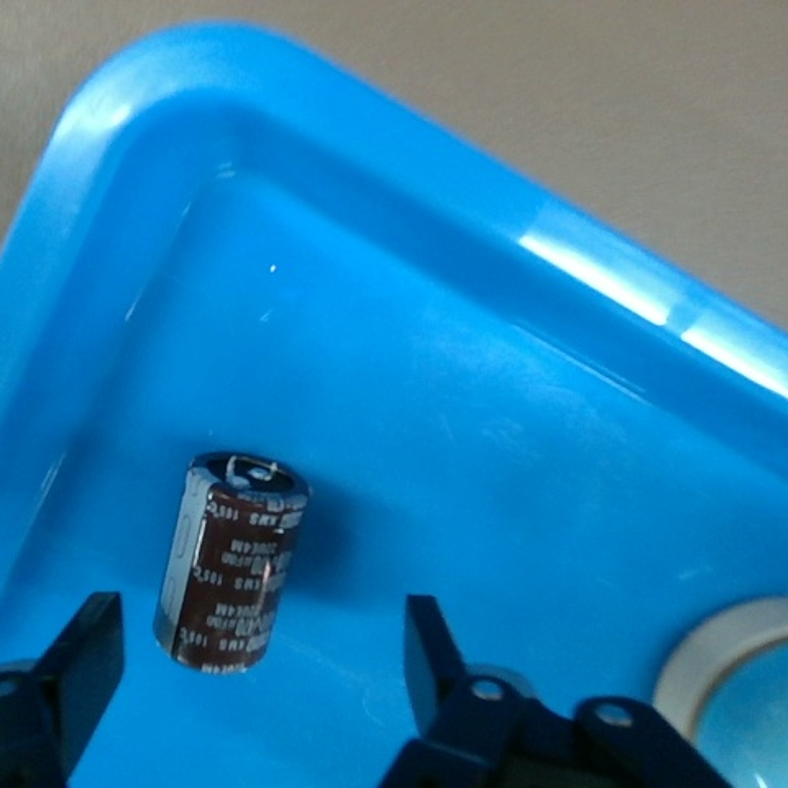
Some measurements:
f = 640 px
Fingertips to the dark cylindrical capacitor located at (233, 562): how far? About 3.4 centimetres from the dark cylindrical capacitor located at (233, 562).
